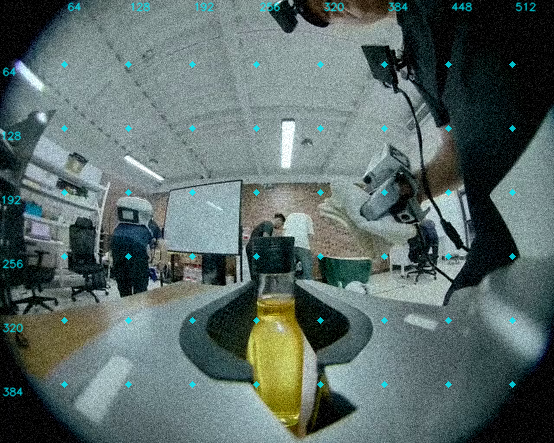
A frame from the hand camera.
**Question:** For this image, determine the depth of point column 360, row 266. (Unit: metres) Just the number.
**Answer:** 2.40

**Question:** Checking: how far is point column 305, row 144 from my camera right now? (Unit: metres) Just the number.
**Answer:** 2.02

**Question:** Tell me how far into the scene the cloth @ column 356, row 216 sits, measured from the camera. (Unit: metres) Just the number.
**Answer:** 0.18

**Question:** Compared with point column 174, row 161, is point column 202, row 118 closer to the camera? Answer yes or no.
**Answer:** yes

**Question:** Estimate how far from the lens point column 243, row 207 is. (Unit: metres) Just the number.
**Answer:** 3.16

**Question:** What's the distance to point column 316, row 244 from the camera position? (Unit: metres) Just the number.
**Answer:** 3.04

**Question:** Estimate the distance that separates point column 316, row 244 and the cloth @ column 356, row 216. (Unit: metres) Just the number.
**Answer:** 3.05

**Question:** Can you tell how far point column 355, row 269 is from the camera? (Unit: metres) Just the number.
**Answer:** 2.40

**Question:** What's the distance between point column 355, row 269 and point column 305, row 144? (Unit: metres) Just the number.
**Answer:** 2.64

